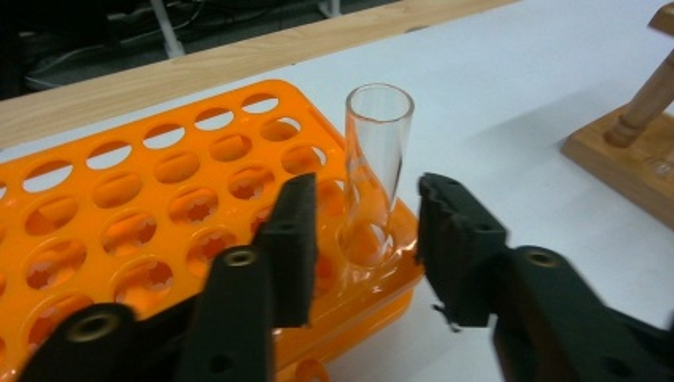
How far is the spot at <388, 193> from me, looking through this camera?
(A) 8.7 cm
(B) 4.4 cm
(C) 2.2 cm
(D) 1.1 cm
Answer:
A
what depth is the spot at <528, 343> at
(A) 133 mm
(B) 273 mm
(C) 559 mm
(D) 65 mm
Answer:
D
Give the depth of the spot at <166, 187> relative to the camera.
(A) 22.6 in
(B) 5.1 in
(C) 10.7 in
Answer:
B
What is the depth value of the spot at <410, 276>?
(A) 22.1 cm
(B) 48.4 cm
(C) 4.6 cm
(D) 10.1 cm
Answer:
D
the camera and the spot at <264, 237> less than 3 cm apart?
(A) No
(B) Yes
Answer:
A
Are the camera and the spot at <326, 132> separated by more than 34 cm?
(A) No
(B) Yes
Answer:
A
